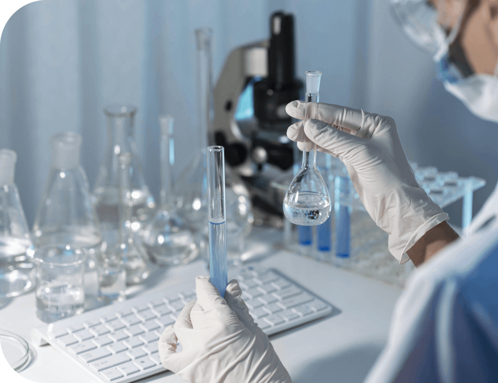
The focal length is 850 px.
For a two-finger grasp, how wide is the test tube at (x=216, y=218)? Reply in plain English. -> It measures about 1.4 cm.
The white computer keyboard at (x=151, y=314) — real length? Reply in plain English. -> Best guess, 29.5 cm.
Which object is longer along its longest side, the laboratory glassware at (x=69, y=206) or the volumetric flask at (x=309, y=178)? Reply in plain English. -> The laboratory glassware is the larger one.
